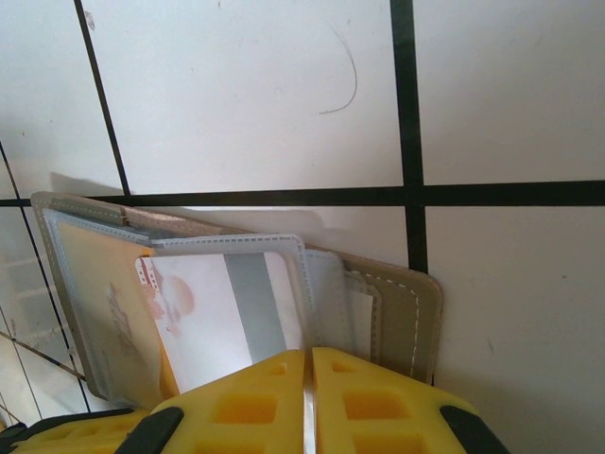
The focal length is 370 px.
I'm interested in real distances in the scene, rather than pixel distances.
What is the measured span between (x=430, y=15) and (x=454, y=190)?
0.097ft

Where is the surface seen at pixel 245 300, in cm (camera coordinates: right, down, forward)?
(-1.4, 1.8, 9.5)

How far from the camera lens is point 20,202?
0.185 m

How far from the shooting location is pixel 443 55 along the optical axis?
2.43 inches

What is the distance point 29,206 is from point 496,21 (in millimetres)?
205

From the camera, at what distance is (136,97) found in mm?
110

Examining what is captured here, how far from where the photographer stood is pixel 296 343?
0.302 ft

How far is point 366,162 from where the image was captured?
0.247 ft

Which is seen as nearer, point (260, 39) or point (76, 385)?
point (260, 39)

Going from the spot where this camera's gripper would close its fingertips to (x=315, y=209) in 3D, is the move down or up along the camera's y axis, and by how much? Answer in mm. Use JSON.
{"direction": "up", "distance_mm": 39}

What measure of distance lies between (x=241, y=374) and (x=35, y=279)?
0.186 m

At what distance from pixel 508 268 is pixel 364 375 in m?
0.034

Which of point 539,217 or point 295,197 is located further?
point 295,197

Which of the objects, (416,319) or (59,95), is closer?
(416,319)

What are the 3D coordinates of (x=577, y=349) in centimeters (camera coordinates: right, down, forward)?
(4.7, 2.0, 6.3)

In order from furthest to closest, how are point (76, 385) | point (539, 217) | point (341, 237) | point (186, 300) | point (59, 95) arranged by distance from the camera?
point (76, 385), point (59, 95), point (186, 300), point (341, 237), point (539, 217)

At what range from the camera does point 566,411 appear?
0.067m

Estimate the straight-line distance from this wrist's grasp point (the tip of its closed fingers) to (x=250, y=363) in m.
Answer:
0.019

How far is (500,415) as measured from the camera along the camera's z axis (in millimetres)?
74

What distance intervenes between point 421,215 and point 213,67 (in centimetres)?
6.1

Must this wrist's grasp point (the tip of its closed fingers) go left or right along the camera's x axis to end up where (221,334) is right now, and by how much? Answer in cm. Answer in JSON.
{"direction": "left", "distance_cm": 2.4}

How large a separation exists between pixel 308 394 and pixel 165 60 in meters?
0.093

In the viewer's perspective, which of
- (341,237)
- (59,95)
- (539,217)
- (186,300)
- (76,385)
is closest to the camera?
(539,217)

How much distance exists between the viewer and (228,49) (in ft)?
0.283

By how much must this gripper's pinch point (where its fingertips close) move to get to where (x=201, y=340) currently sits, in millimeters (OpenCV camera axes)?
(-31, -2, 15)

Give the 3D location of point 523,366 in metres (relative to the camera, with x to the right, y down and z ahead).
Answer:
(0.041, 0.025, 0.069)

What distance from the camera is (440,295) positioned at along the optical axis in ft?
0.242
